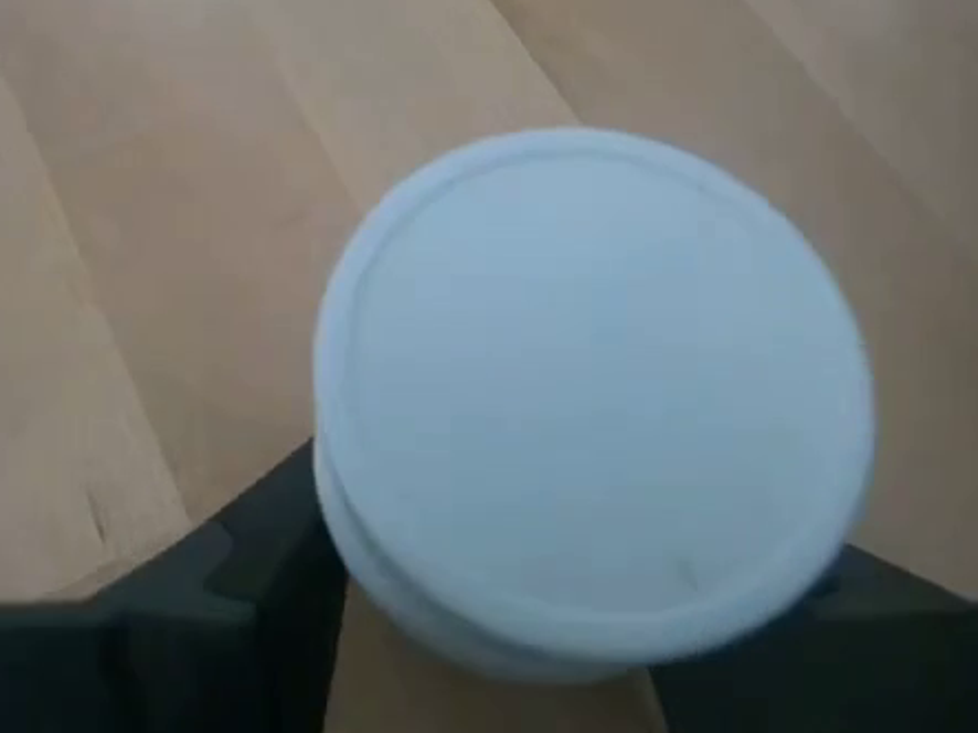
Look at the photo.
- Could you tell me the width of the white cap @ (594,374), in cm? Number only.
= 5
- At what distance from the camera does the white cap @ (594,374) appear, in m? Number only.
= 0.06
